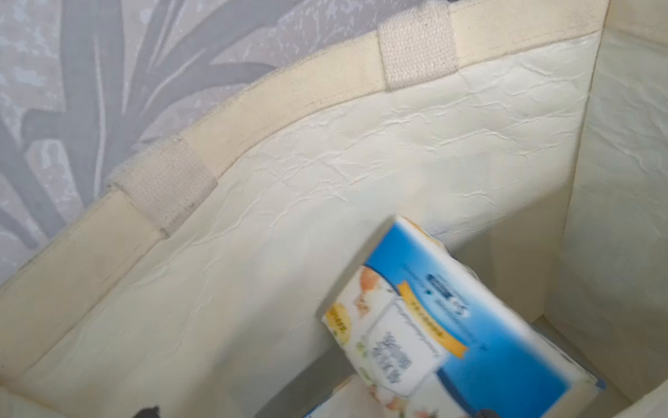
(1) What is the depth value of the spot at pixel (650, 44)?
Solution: approx. 18.1 cm
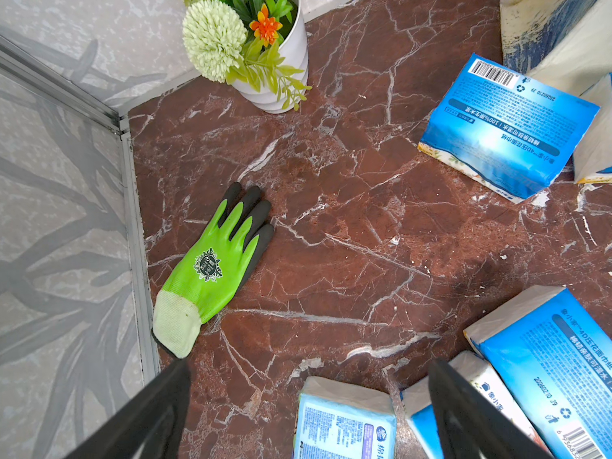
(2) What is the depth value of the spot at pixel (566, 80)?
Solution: approx. 28.7 cm
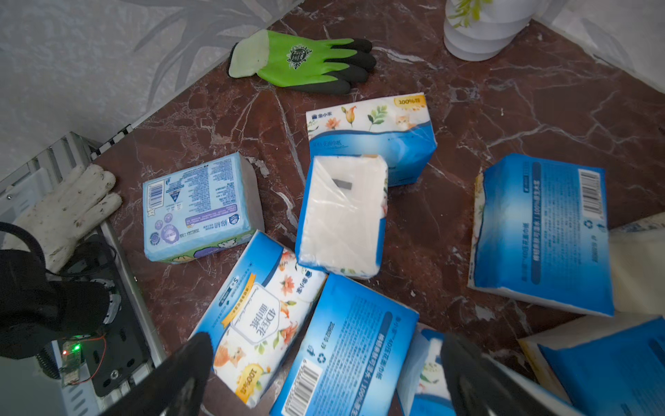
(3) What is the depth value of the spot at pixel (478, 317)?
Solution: approx. 26.5 cm
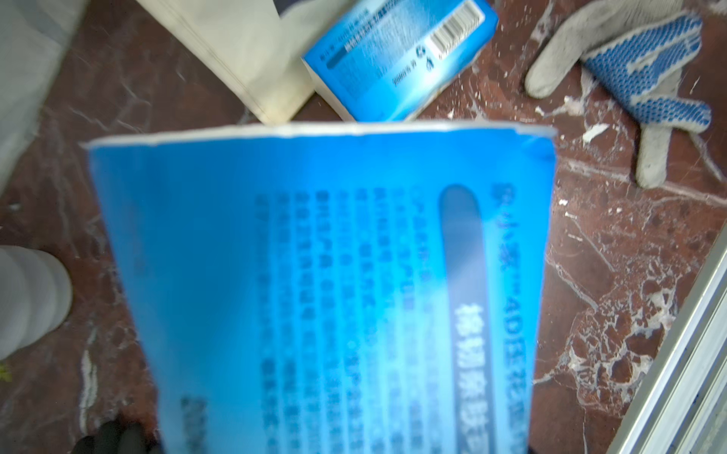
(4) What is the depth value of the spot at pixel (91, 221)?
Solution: approx. 28.4 cm
